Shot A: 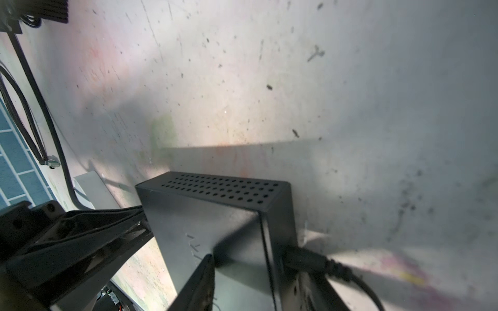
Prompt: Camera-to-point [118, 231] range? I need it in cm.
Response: About 12.5 centimeters

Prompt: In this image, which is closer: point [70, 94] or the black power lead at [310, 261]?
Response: The black power lead at [310, 261]

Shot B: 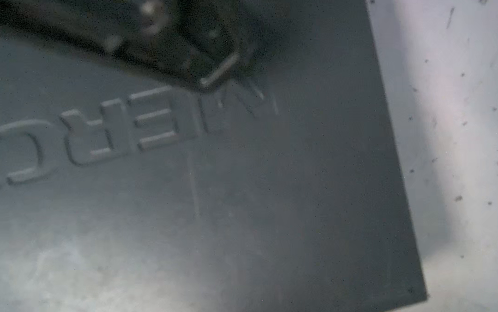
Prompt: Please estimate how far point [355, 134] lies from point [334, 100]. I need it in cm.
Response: About 1.0 centimeters

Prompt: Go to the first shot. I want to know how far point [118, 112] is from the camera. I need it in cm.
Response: About 15.2 centimeters

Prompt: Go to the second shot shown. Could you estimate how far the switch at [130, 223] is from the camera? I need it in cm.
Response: About 8.2 centimeters

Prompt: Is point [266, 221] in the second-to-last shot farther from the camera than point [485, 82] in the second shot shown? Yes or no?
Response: No

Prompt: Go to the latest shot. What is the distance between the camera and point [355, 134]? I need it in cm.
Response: About 7.8 centimeters

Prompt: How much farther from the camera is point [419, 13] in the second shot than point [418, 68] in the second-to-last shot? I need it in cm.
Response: 4.5 centimeters

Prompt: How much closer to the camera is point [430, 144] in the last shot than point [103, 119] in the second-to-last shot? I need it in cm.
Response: 8.4 centimeters

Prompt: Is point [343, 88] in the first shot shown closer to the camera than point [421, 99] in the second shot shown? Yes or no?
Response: Yes

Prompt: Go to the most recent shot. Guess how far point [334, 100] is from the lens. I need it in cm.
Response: About 8.0 centimeters

